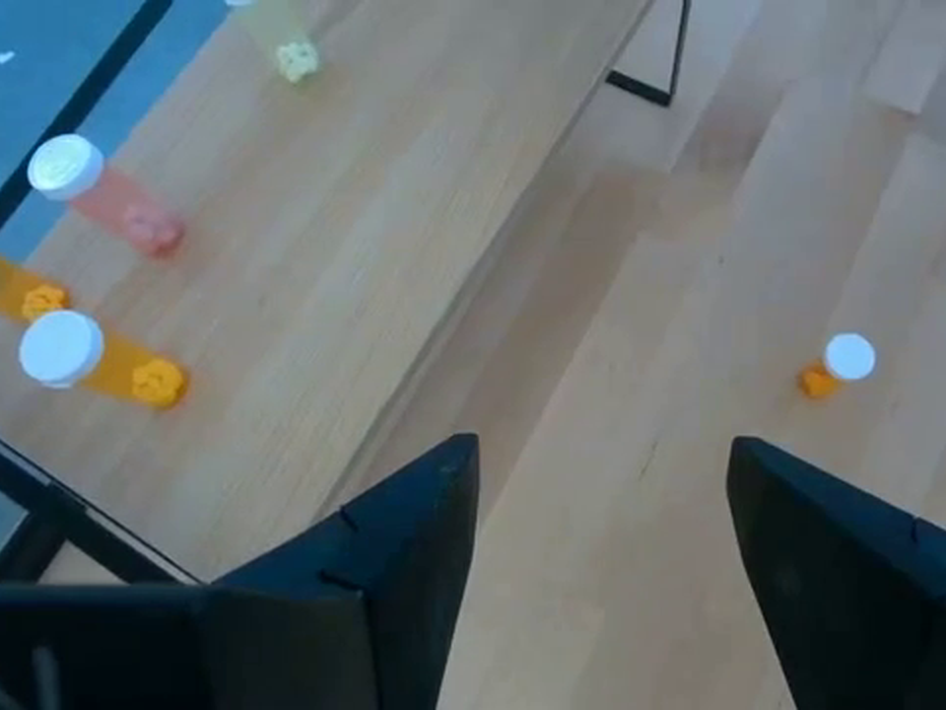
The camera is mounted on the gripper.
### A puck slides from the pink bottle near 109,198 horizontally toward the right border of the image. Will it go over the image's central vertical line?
Yes.

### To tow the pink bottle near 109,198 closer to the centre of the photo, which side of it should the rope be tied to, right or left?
Right.

